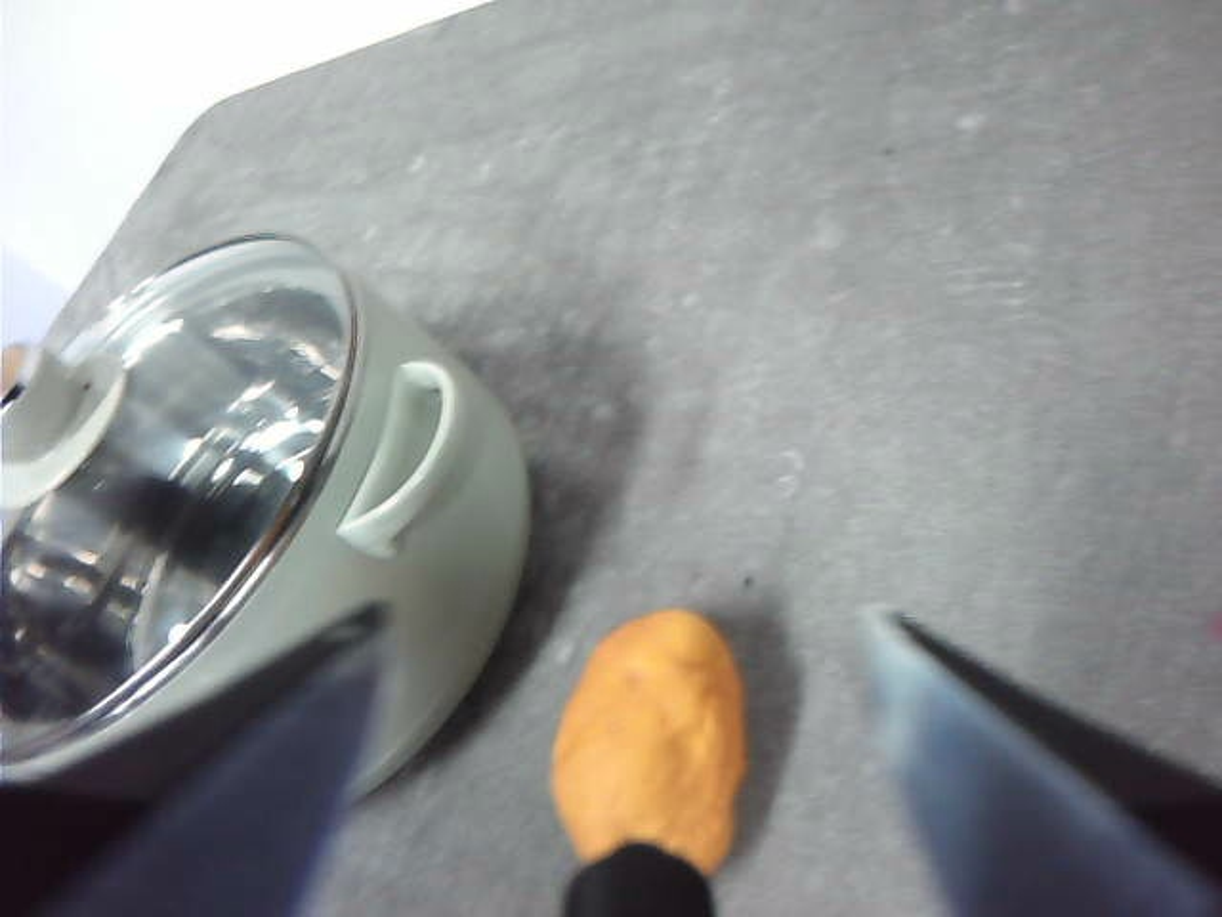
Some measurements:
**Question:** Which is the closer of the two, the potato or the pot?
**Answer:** the potato

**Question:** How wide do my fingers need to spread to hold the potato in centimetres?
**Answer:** 6.5 centimeters

